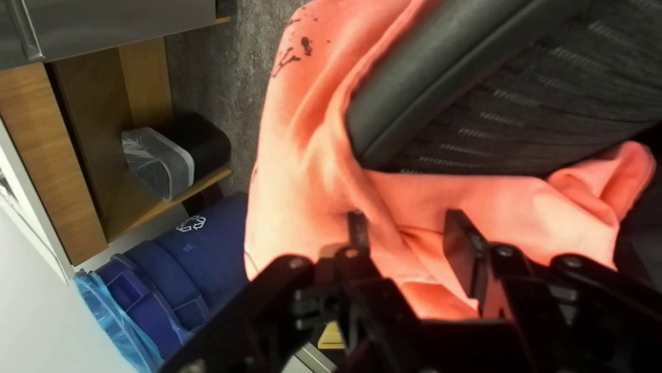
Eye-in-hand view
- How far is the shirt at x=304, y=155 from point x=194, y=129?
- 1.88m.
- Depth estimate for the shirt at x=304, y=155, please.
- 0.15m.
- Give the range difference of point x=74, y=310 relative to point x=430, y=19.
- 1.70m.
